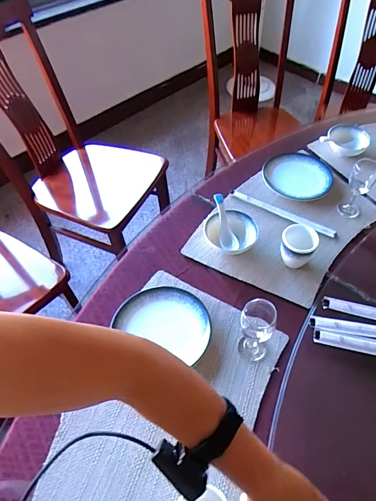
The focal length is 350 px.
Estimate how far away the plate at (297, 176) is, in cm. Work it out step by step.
Opposite edges: (264, 165), (331, 187)
True span ≈ 18.4 cm
Apparent span = sqrt((331 - 264)^2 + (187 - 165)^2) = 71 px
Depth = focal length * true span / apparent span = 350 * 18.4 / 71 = 90.7 cm
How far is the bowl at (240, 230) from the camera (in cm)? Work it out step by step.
Opposite edges: (203, 232), (258, 232)
True span ≈ 11.8 cm
Apparent span = 258 - 203 = 55 px
Depth = focal length * true span / apparent span = 350 * 11.8 / 55 = 75.1 cm
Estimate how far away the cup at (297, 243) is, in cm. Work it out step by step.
Opposite edges: (298, 223), (298, 268)
True span ≈ 9.3 cm
Apparent span = 268 - 223 = 45 px
Depth = focal length * true span / apparent span = 350 * 9.3 / 45 = 72.3 cm
